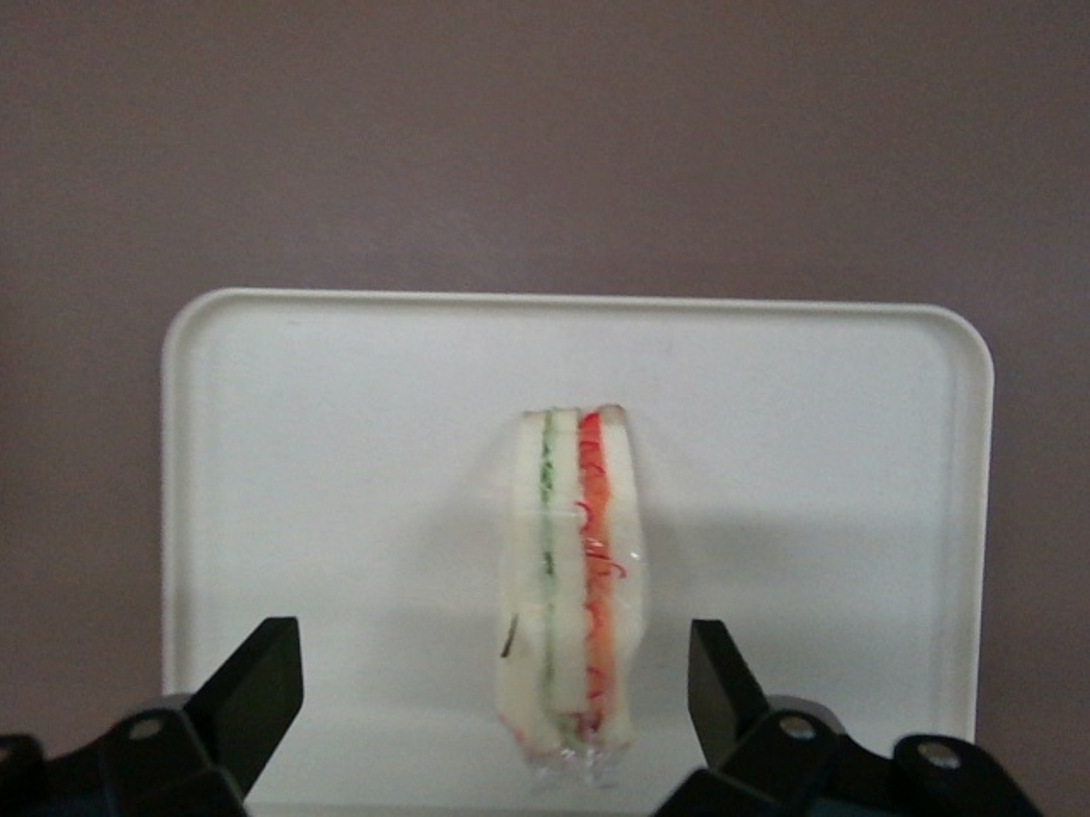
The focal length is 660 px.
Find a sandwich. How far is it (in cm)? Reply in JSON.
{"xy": [574, 588], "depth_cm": 22.4}
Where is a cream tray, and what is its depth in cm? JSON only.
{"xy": [324, 445], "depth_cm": 31.3}
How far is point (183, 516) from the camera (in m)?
0.315
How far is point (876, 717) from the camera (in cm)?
31.5
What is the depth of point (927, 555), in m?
0.313
